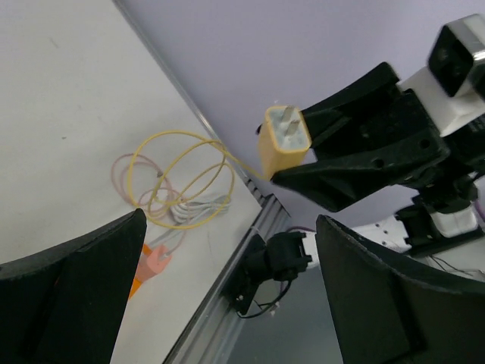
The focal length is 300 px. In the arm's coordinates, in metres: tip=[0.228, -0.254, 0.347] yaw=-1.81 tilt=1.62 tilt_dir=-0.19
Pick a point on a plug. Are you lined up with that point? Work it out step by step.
Plug: at (284, 138)
Going straight down, the gripper lands at: (15, 343)
Gap right in the image ~ 0.032 m
Gap up in the image ~ 0.079 m
Image right, in the arm's axes = (cos(yaw), sin(yaw)) = (cos(-1.81), sin(-1.81)) = (-0.237, -0.972)
Image up, in the arm's axes = (-sin(yaw), cos(yaw)) = (0.972, -0.237)
Move = gap right * image right + gap up * image up = 0.032 * (-0.237, -0.972) + 0.079 * (0.972, -0.237) = (0.069, -0.050) m
New position = tip + move = (0.228, -0.254) + (0.069, -0.050) = (0.297, -0.304) m
Distance to move = sqrt(0.069**2 + (-0.050)**2) = 0.085 m
Lined up (within 0.02 m)? 0.085 >= 0.02, so no
